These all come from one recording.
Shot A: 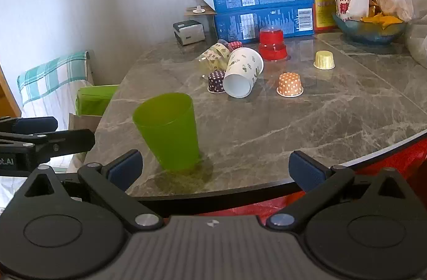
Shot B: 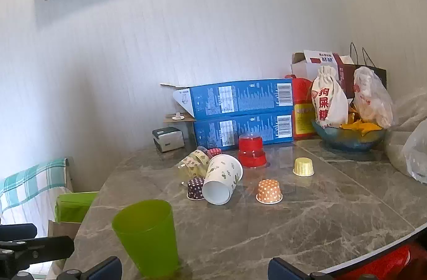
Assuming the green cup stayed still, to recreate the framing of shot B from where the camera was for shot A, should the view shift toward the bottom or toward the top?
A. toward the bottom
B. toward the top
B. toward the top
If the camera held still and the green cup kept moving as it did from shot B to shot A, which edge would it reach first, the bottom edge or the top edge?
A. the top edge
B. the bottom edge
A. the top edge
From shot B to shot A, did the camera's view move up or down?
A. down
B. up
A. down
